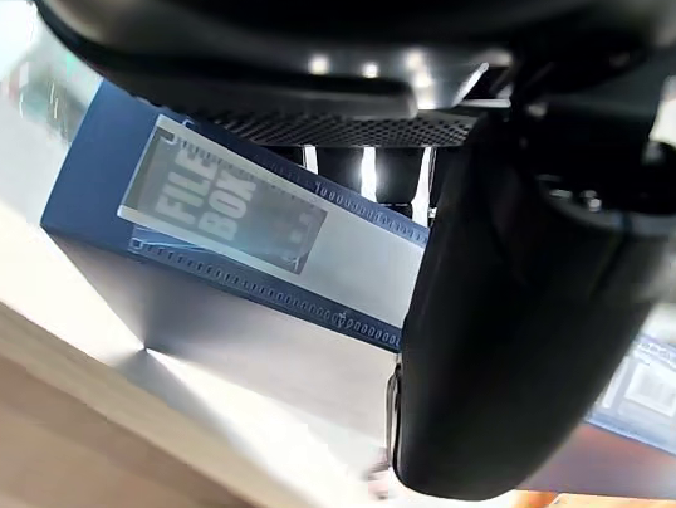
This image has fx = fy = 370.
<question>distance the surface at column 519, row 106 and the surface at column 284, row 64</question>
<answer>0.033 m</answer>
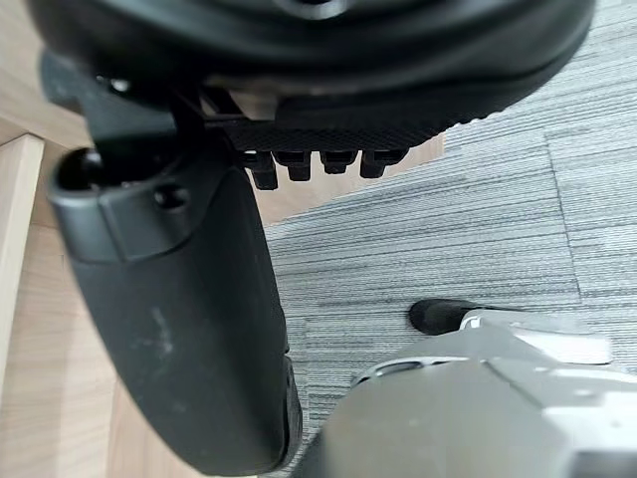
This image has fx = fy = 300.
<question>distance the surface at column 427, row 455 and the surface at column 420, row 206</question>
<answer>0.586 m</answer>
